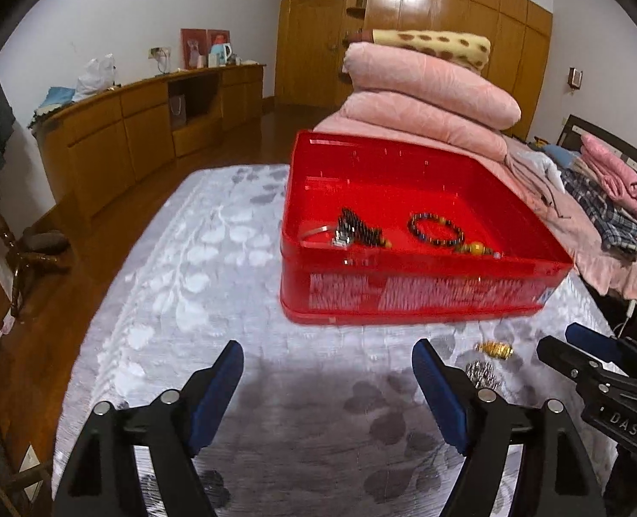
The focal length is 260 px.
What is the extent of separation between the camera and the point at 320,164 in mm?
323

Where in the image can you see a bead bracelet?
[435,228]

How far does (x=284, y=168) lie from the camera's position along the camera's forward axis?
361 mm

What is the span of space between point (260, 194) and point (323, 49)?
370.5cm

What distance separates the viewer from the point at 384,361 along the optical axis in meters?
0.155

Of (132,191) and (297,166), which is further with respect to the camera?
(132,191)

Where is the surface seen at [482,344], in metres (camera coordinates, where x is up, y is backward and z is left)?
(-0.065, -0.166, -0.125)

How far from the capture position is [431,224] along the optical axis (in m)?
0.280

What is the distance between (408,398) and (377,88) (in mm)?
932

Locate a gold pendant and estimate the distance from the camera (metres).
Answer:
(494, 348), 0.157 metres

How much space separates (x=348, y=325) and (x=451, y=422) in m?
0.113

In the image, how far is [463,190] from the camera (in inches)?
13.22

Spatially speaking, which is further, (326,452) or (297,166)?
(297,166)

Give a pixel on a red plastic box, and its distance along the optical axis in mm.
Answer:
(414, 288), 150 mm

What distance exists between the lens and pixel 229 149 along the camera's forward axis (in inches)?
68.74

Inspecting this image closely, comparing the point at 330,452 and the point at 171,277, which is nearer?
the point at 330,452

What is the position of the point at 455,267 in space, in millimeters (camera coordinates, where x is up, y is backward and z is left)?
(-5, -138, -80)

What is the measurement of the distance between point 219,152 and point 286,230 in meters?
1.861

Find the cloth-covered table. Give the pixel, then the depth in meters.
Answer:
(199, 280), 0.193 meters

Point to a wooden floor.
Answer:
(22, 366)

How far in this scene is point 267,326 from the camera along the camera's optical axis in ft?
0.554

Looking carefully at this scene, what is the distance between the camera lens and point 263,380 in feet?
0.460
